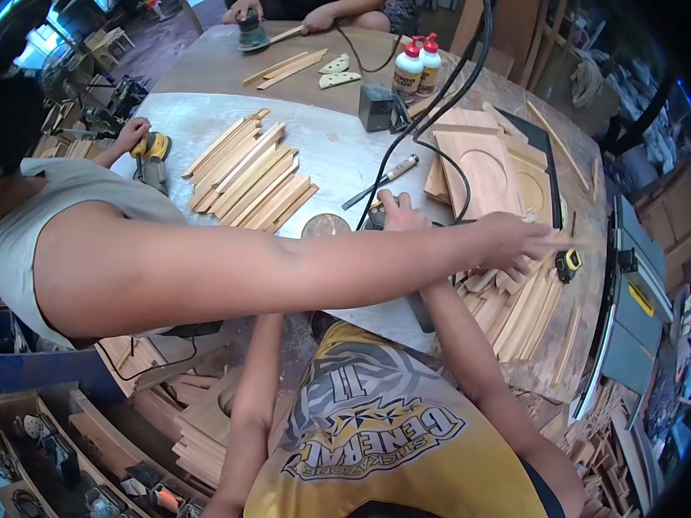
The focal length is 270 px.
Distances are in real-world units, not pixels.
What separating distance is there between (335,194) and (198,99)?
579mm

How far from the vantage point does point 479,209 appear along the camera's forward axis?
17.47 inches

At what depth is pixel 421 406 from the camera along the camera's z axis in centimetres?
31.6

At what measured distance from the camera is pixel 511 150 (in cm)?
57.4

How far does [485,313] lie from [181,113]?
101.6cm

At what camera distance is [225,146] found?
0.586 meters

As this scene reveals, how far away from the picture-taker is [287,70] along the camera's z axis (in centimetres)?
65.4

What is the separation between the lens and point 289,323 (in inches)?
53.68

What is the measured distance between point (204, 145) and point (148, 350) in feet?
2.685

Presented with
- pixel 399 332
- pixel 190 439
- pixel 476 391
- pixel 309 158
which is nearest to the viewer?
pixel 476 391

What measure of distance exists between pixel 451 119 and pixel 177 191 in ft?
2.298

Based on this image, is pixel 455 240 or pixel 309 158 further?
pixel 309 158

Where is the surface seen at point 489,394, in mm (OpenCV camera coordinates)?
(215, 191, 310)

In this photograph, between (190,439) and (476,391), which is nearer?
(476,391)

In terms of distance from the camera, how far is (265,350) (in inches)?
17.03

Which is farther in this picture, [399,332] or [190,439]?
[190,439]

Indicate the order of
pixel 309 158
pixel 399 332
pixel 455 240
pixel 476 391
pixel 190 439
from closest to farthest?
pixel 455 240
pixel 476 391
pixel 399 332
pixel 309 158
pixel 190 439

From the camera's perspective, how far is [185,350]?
0.999m

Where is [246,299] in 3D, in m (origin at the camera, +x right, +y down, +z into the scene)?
(-0.088, 0.035, 0.224)

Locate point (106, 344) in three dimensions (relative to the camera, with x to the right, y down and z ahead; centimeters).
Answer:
(-104.2, 36.9, 77.0)

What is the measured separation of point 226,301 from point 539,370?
2.388 ft

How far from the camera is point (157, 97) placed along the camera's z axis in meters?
0.662

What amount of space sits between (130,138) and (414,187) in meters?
0.733
